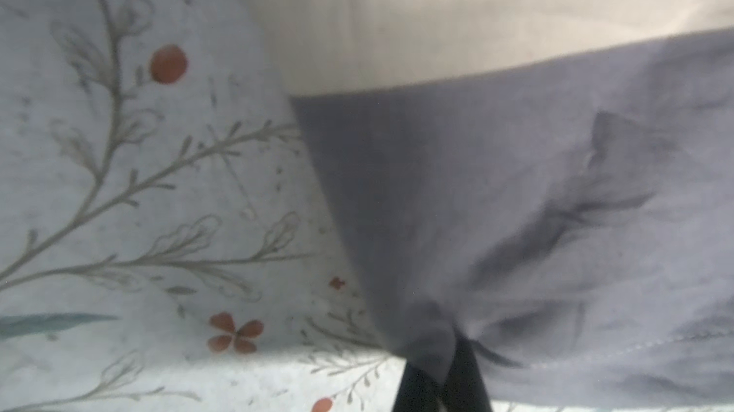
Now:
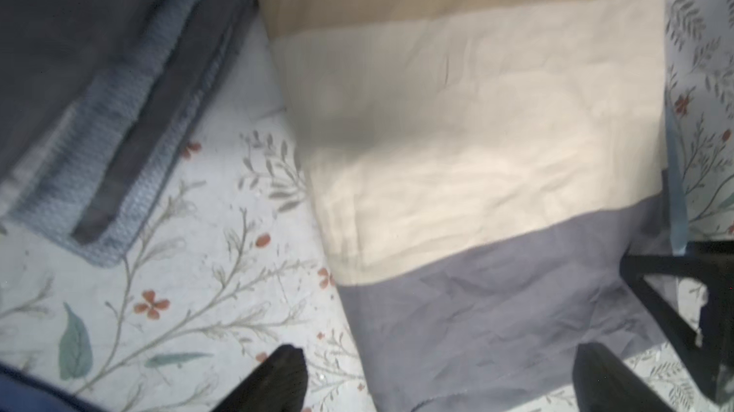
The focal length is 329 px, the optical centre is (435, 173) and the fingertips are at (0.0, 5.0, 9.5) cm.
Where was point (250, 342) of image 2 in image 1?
[192, 294]
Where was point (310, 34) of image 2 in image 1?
out of view
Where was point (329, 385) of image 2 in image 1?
[360, 364]
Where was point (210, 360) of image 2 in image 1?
[116, 327]
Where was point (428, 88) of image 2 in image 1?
out of view
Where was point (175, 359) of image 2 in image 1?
[37, 326]
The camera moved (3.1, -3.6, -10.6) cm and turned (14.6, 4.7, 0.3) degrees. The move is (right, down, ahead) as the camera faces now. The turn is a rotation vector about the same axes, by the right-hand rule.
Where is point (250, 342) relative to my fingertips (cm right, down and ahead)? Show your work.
In image 1: (192, 294)
Lens distortion: small
Corrected for the turn = (192, 294) rotated by (-14.6, -4.7, -0.3) degrees = (106, 418)
Disparity in x = 106 - 250 = -144 px
Pixels from centre = 106 - 435 = -329 px
Depth = (focal length · move right - pixels from centre · move ahead) / disparity = (329 · 3.1 - (-329) · (-10.6)) / (-144) = (1019.9 - 3487.4) / (-144) = -2467.5 / (-144) = 17.1 cm
Right of the camera ≈ -9.6 cm
Down from the camera ≈ 8.3 cm
Offset = (right, down, depth) - fingertips = (-9.6, 8.3, 17.1) - (0.0, 5.0, 9.5) = (-9.6, 3.3, 7.6) cm
Between the fingers? no
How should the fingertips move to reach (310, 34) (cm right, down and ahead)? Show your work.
In image 1: out of view, so can't triangulate
Depth ≈ 14.5 cm
Right of the camera ≈ -5.5 cm
Down from the camera ≈ -5.7 cm
Offset = (right, down, depth) - fingertips = (-5.5, -5.7, 14.5) - (0.0, 5.0, 9.5) = (-5.5, -10.7, 5.0) cm
Between the fingers? no
